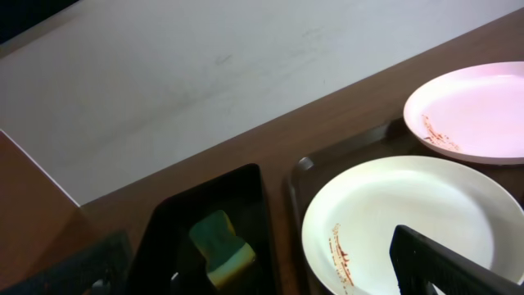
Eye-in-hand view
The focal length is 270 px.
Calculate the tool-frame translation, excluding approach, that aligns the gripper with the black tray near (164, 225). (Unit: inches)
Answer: It's 6.1 in to the left and 8.6 in down in the gripper's frame.
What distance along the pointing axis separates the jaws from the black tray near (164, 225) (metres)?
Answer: Still 0.246 m.
